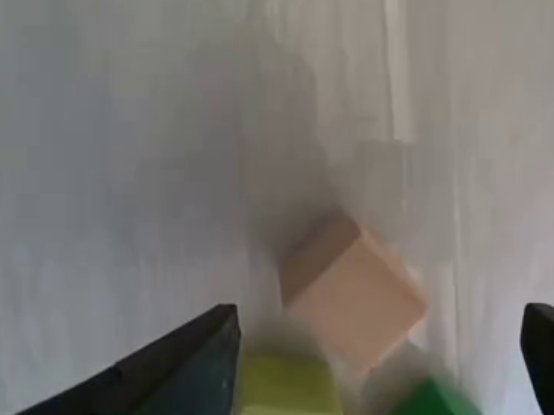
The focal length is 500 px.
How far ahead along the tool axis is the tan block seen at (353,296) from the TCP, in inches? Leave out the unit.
1.0
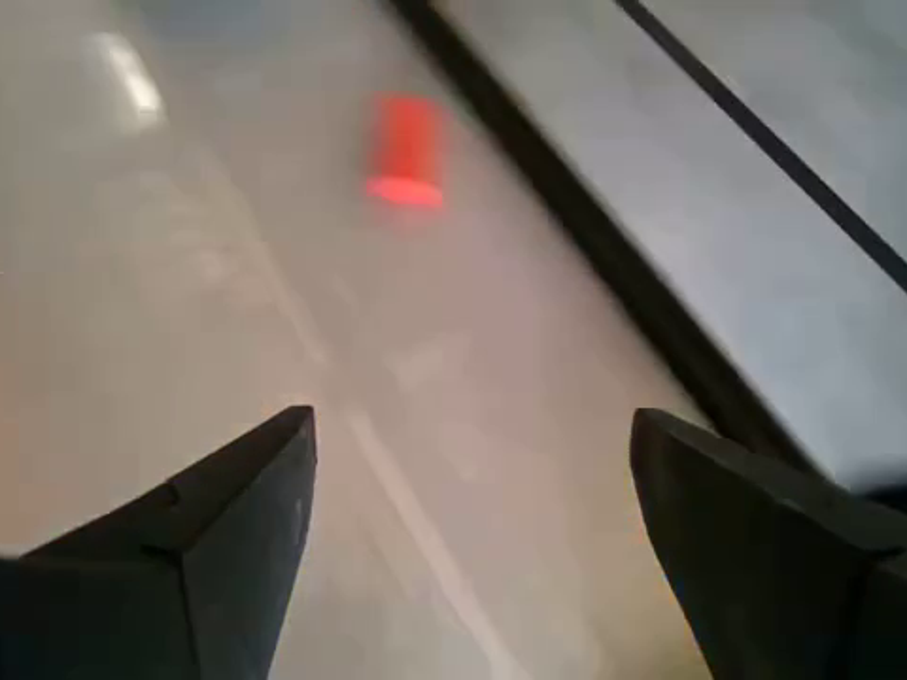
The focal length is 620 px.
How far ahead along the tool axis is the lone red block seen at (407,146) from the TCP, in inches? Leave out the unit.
9.8
